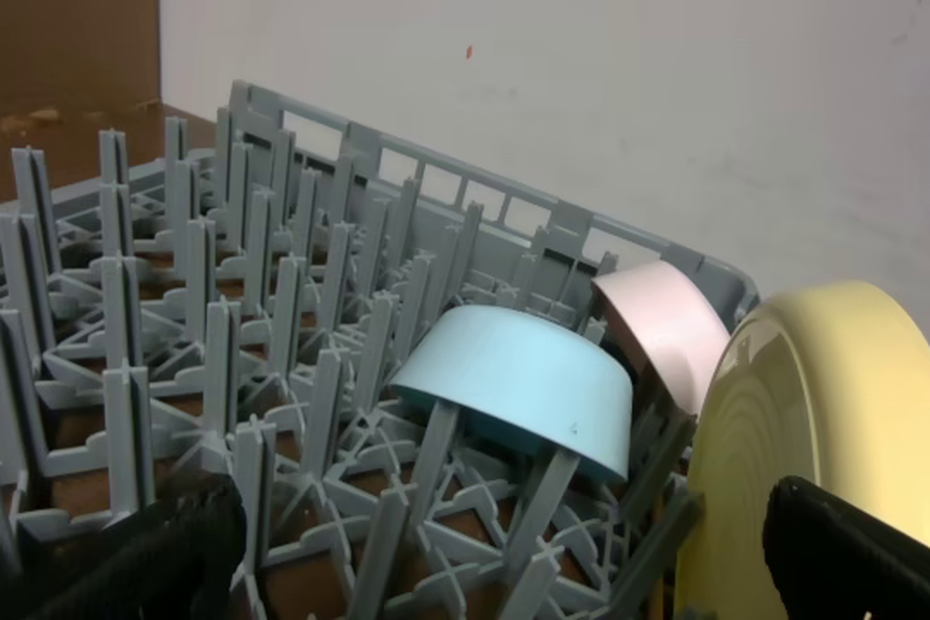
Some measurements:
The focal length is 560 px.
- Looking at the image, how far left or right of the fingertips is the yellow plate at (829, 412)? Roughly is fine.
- I'd say 8 cm right.
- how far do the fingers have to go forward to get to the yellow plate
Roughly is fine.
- The yellow plate is 4 cm ahead.
